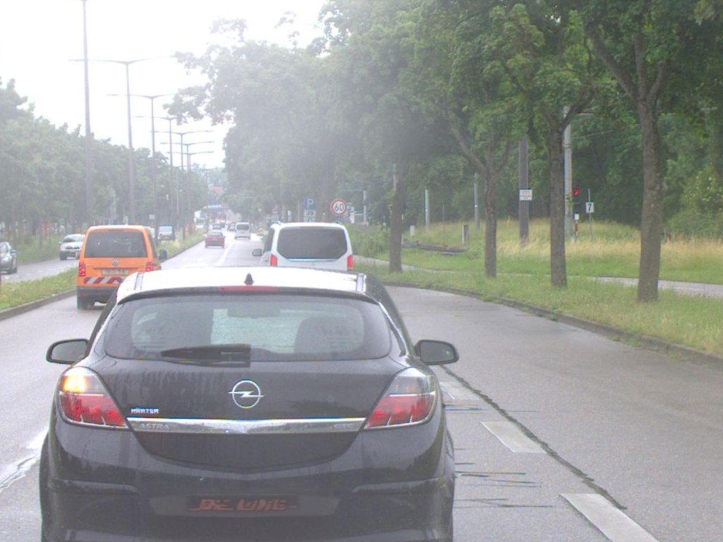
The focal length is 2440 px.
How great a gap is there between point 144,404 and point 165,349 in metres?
0.25

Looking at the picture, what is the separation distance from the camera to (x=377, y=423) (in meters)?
9.04

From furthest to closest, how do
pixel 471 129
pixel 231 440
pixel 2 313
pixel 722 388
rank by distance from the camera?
pixel 471 129
pixel 2 313
pixel 722 388
pixel 231 440

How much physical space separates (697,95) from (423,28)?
75.2 feet

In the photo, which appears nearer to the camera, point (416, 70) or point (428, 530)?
point (428, 530)

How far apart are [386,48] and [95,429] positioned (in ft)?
226

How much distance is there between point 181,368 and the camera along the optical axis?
29.6 ft

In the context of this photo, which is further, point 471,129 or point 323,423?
point 471,129

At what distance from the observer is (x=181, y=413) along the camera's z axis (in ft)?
29.5

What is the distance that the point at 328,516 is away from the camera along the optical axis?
8.94 metres

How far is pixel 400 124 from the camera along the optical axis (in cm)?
7718

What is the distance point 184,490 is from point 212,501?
0.12 metres

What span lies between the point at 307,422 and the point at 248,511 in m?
0.40

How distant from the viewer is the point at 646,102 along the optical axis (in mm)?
47608

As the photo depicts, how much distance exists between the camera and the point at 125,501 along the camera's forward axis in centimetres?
898

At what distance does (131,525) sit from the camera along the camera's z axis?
897 cm

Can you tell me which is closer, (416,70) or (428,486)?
(428,486)

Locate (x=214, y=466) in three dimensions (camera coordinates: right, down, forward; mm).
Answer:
(-543, 715, 8995)

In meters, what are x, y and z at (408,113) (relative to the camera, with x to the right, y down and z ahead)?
(1.49, -4.93, 77.11)

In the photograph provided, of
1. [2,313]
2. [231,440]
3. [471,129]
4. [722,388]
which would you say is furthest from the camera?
[471,129]

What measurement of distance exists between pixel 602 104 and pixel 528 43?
3596 millimetres

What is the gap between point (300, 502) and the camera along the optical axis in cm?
890

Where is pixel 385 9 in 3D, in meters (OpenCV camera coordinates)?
(0.78, -8.45, 79.55)
